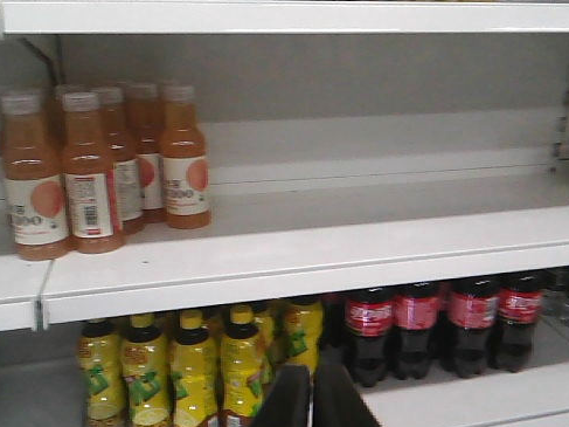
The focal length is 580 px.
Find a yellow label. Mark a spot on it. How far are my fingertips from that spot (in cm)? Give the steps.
Where the fingertips would meet: at (311, 407), depth ~ 12.0 cm
Yellow label: at (98, 362), depth ~ 80.5 cm
Forward = object depth - fingertip depth = 80.5 - 12.0 = 68.5 cm
Right of the fingertips ~ -29.3 cm
Down from the fingertips ~ 10.7 cm
Distance = sqrt(forward**2 + right**2 + down**2) = sqrt(68.5**2 + (-29.3)**2 + 10.7**2) = 75.3 cm
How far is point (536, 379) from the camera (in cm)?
101.2
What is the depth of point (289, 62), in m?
0.94
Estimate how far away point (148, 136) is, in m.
0.81
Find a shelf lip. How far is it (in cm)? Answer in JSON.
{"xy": [23, 16], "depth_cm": 51.8}
